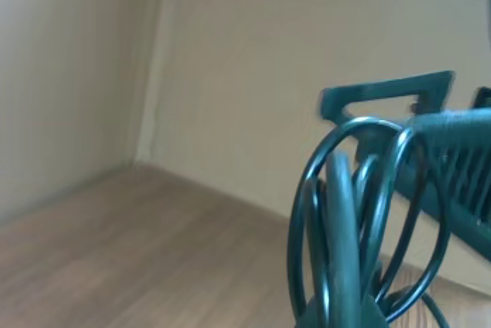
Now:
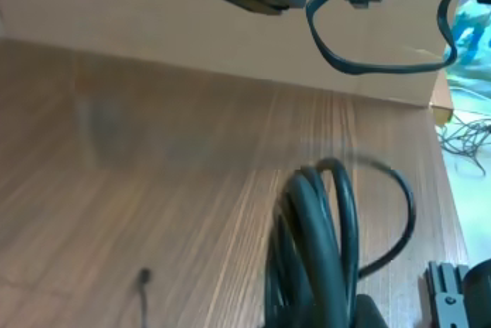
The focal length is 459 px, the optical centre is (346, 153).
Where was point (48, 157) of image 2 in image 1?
[165, 279]
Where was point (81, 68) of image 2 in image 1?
[201, 201]
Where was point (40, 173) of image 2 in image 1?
[156, 292]
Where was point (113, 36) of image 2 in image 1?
[234, 179]
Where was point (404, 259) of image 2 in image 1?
out of view
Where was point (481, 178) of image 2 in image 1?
out of view
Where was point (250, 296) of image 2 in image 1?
out of view
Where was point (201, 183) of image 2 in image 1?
out of view
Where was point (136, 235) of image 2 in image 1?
out of view
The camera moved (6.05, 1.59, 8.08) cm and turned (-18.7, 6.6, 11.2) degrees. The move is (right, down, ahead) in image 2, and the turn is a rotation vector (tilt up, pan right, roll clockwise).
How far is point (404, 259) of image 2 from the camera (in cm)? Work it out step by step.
Same point in image 1: out of view, so can't triangulate
Estimated depth ≈ 54.1 cm
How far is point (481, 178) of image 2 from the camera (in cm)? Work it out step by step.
Same point in image 1: out of view, so can't triangulate
Estimated depth ≈ 211.5 cm
